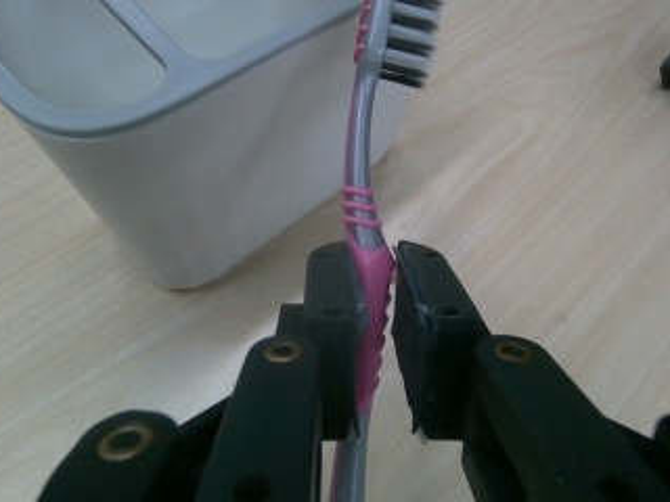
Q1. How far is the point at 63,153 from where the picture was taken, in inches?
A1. 4.3 in

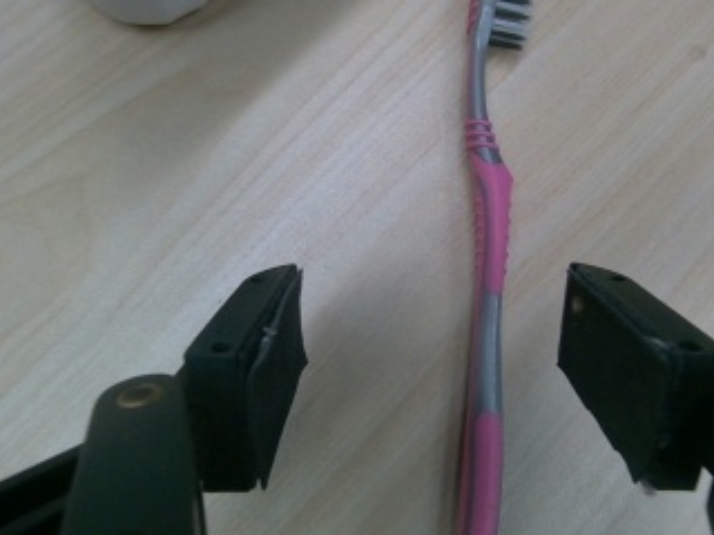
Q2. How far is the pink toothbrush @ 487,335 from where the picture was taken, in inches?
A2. 5.2 in

